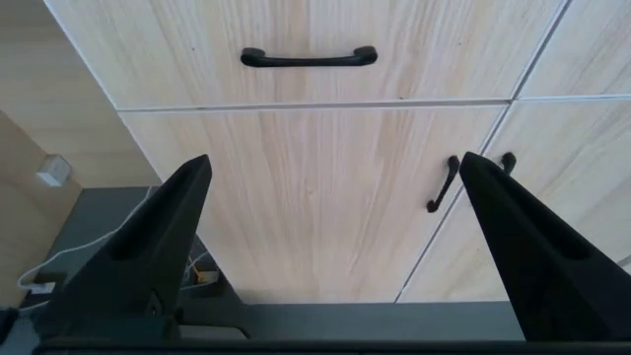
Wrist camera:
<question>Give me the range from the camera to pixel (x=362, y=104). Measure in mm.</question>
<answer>354 mm.</answer>
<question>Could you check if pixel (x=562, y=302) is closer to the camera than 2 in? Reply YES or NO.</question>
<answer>NO.</answer>
